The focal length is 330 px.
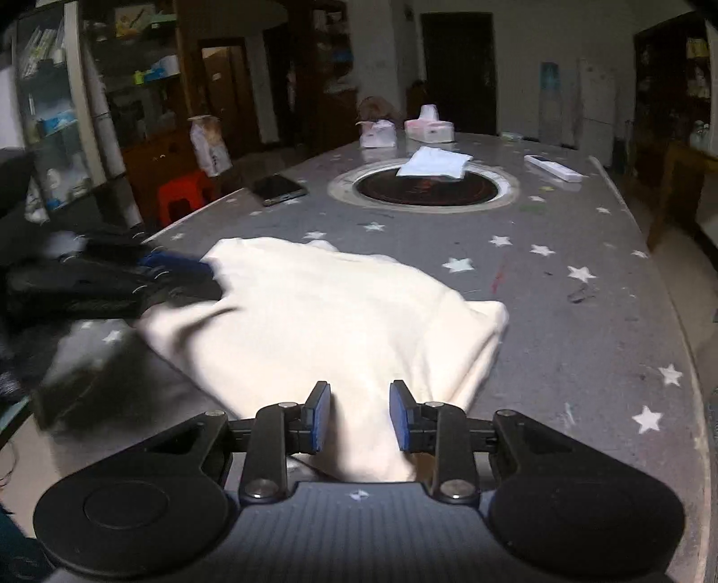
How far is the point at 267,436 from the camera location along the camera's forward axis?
3.06 inches

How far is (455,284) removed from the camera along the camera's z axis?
10.67 inches

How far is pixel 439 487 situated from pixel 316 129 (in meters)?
4.148

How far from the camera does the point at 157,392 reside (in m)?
0.201

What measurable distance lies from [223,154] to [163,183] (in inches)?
19.33

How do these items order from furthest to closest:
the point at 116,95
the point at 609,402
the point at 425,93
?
the point at 425,93 → the point at 116,95 → the point at 609,402

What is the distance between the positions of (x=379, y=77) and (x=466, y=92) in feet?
4.224

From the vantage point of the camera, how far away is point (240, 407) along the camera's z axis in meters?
0.155

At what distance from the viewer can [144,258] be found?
194mm

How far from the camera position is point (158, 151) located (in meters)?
1.737

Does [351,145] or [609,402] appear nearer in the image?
[609,402]

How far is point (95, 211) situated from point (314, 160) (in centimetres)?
159.3

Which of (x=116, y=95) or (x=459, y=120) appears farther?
(x=459, y=120)

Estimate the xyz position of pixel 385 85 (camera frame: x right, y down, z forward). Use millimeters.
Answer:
(334, -2835, 3492)

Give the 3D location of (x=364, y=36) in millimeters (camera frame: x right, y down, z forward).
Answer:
(74, -3450, 3147)

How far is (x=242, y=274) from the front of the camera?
8.97 inches

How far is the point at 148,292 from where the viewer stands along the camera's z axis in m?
0.159

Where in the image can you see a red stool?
[184, 197]
